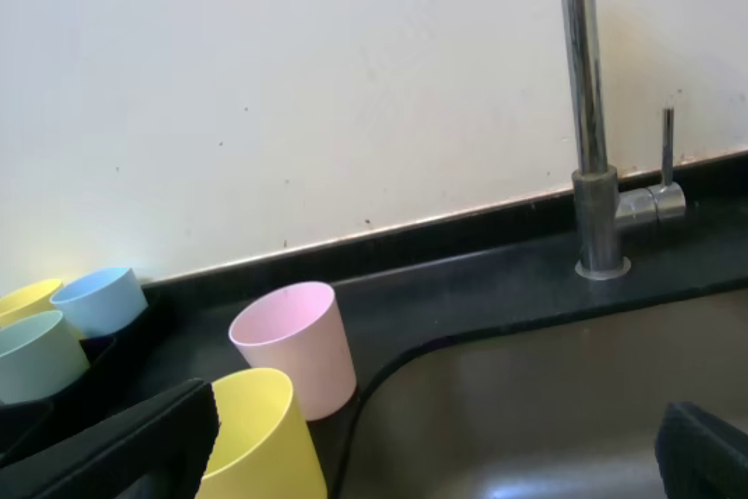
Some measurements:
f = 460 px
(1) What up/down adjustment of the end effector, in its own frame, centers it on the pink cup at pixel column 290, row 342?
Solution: The gripper should go 12.4 centimeters down.
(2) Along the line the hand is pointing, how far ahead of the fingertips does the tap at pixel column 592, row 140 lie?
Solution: About 32.3 centimeters along the axis.
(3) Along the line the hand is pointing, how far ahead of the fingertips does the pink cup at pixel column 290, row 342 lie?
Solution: About 17.5 centimeters along the axis.
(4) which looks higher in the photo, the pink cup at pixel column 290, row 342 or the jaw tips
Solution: The pink cup at pixel column 290, row 342 is higher in the photo.
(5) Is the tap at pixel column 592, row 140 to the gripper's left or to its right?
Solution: Right.
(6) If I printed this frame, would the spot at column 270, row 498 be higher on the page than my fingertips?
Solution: No.
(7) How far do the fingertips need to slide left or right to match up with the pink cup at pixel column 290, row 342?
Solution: 10.4 centimeters to the left, more or less.
